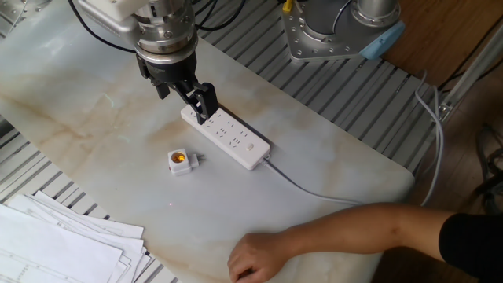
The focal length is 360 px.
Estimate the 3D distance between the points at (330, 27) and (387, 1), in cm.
19.0
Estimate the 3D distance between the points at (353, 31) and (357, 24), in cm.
2.9
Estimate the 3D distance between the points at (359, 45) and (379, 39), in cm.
5.3
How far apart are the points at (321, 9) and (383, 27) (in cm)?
17.5
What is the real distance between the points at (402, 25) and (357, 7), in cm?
11.6
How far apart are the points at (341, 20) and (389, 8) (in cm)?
13.6
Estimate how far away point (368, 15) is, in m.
0.82
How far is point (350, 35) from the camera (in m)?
0.90
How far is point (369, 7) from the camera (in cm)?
79.8
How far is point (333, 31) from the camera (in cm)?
94.0
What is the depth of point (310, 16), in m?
0.98
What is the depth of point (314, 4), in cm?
93.5
